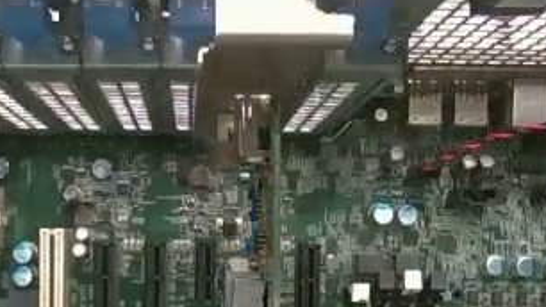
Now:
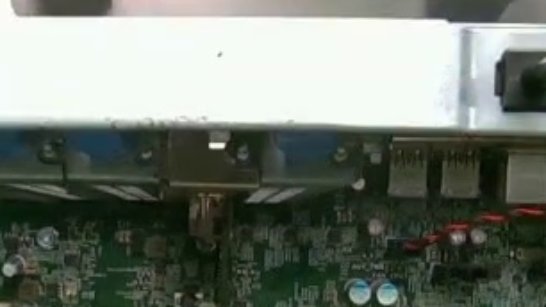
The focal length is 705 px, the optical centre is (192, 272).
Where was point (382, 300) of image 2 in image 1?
[404, 220]
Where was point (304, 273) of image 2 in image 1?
[332, 199]
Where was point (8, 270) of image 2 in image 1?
[66, 197]
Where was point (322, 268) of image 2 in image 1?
[348, 194]
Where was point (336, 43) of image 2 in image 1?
out of view
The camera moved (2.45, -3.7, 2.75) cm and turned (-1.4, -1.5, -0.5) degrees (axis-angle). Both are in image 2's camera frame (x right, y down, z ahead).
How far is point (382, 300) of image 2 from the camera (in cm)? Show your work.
In image 1: (404, 220)
Lens distortion: small
With the camera's turn undone = (404, 220) rotated by (1.4, 1.5, 0.5) degrees = (425, 204)
Parallax in y = 204 - 300 = -96 px
Pixels from centre = 204 - 272 = -68 px
Depth = (focal length * move down - pixels from centre * move ahead) / parallax = (705 * (-3.7) - (-68) * 2.75) / (-96) = (-2608.5 - (-187)) / (-96) = -2421.5 / (-96) = 25.2 cm
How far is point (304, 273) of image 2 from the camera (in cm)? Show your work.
In image 1: (332, 199)
Lens distortion: small
With the camera's turn undone = (332, 199) rotated by (1.4, 1.5, 0.5) degrees = (352, 182)
Parallax in y = 182 - 273 = -91 px
Pixels from centre = 182 - 272 = -90 px
Depth = (focal length * move down - pixels from centre * move ahead) / parallax = (705 * (-3.7) - (-90) * 2.75) / (-91) = (-2608.5 - (-247.5)) / (-91) = -2361 / (-91) = 25.9 cm
